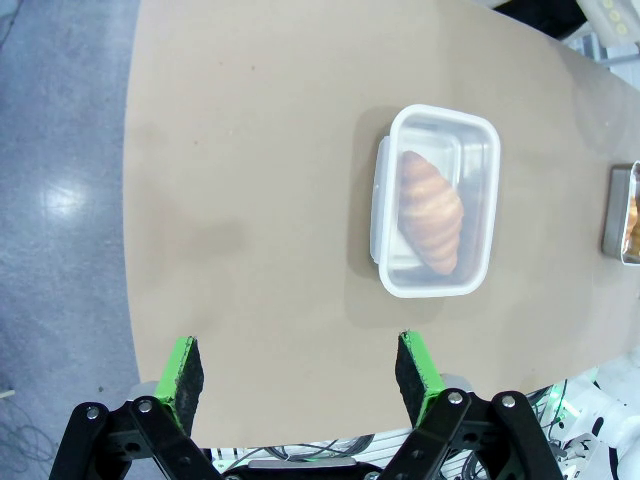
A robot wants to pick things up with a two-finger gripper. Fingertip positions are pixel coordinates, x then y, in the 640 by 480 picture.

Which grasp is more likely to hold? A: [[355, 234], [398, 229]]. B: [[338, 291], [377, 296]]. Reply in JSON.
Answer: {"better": "A", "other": "finger_hits_object"}

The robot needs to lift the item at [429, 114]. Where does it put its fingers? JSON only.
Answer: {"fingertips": [[359, 196], [399, 205]]}

